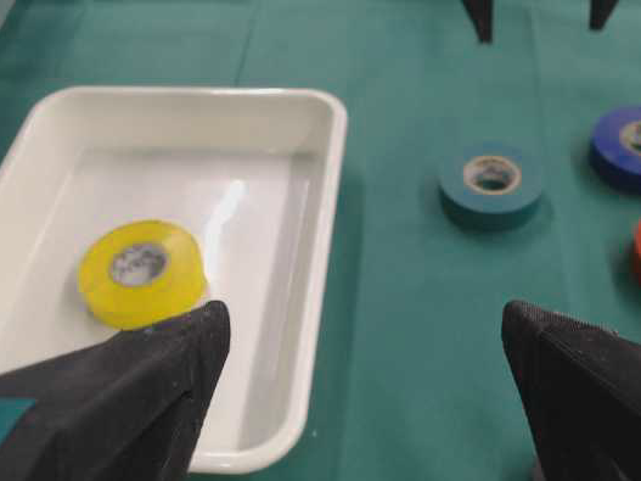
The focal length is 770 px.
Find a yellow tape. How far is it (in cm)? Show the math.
Location: (140, 279)
Opposite edges: (82, 294), (199, 253)
Apparent size = sqrt((199 - 82)^2 + (294 - 253)^2) = 124 px
Actual size ≈ 7.4 cm
Distance = focal length * actual size / apparent size = 770 * 7.4 / 124 = 46.0 cm
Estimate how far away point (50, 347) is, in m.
0.470
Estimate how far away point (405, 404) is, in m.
0.436
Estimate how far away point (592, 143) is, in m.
0.546
